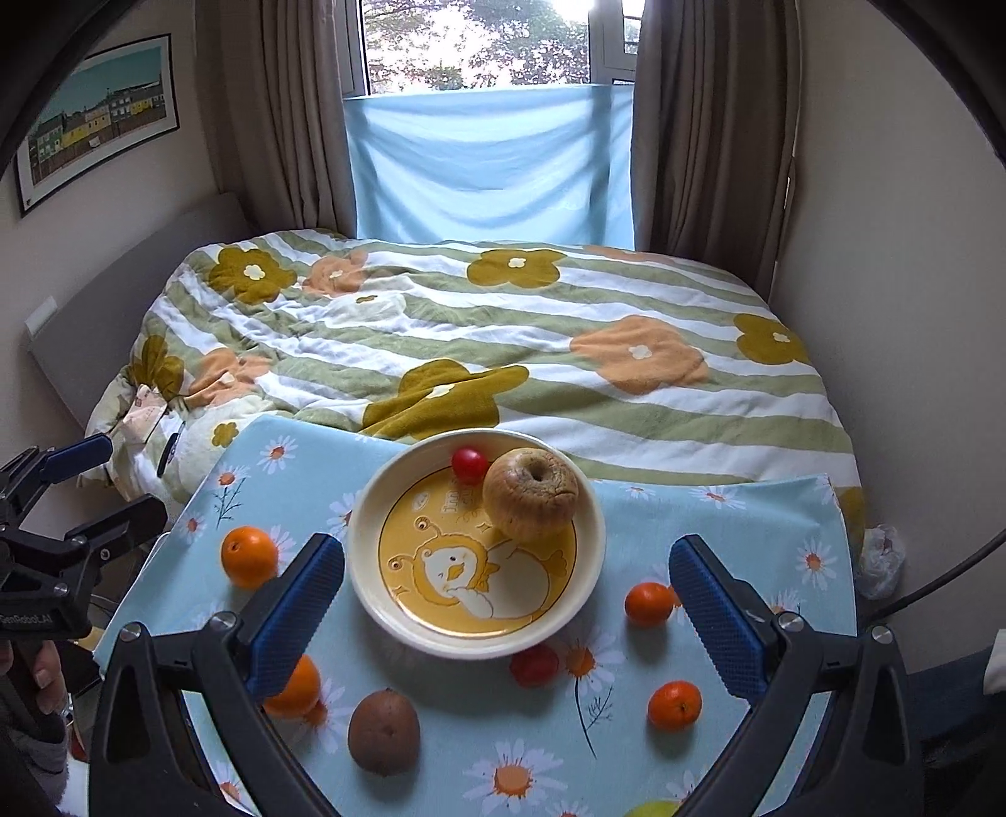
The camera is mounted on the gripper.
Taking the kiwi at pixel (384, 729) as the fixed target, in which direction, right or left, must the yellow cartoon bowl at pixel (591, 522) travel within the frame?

left

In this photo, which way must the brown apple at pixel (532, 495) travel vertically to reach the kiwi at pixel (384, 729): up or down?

down

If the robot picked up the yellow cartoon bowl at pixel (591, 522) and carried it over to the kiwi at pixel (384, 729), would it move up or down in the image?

down

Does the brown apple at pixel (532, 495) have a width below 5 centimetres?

no

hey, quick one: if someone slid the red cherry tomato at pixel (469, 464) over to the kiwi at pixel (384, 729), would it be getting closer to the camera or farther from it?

closer

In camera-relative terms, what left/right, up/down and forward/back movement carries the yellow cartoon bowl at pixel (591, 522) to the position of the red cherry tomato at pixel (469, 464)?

9.7 centimetres to the left, 4.1 centimetres up, 4.7 centimetres forward

